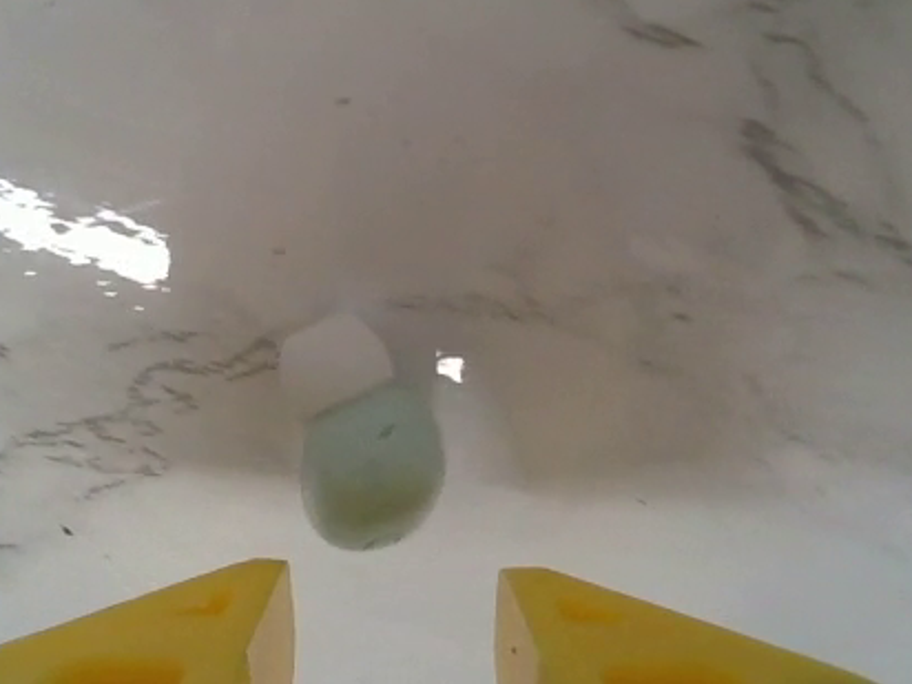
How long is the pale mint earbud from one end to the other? About 3 centimetres, I think.
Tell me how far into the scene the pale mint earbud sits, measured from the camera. It's about 10 centimetres away.
